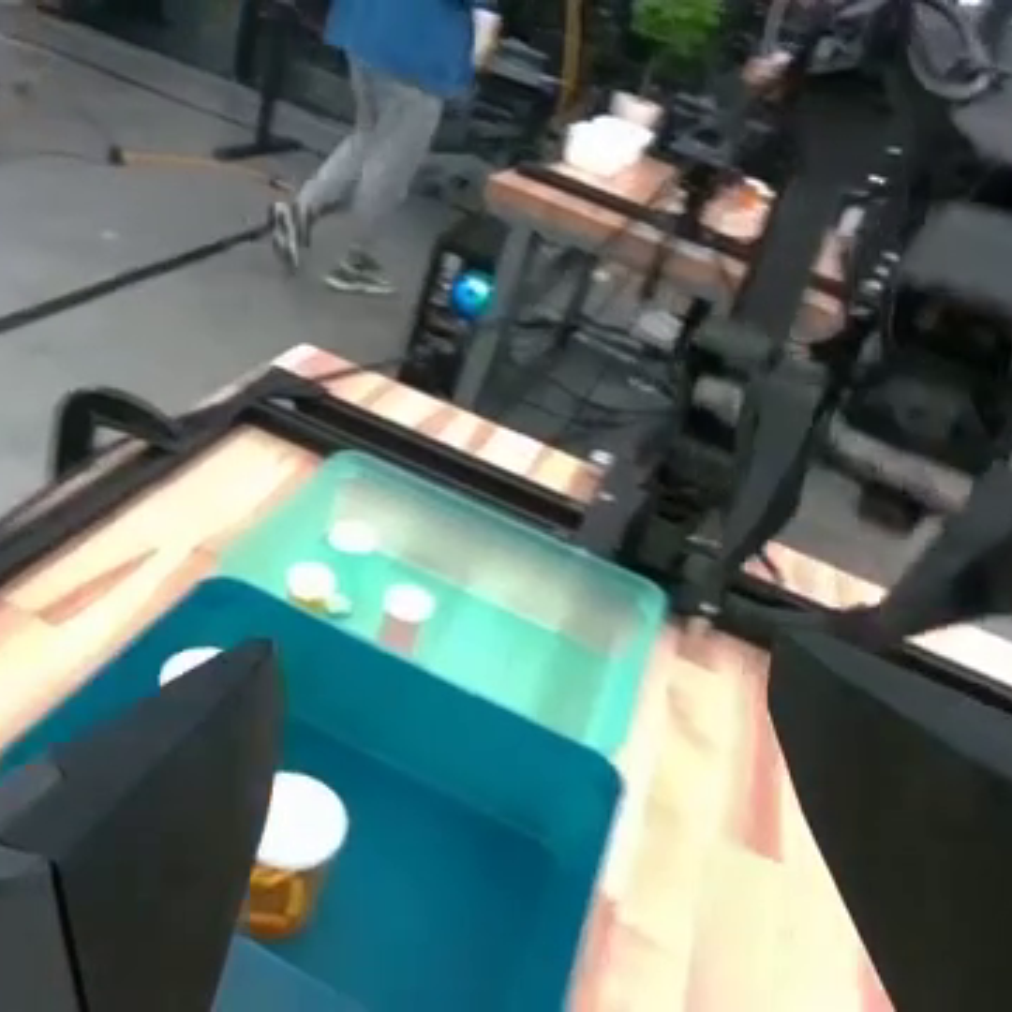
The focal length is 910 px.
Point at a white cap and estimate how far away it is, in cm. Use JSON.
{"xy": [307, 816], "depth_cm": 39.8}
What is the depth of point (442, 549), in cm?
69.2
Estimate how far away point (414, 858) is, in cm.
48.0
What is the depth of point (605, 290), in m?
3.413
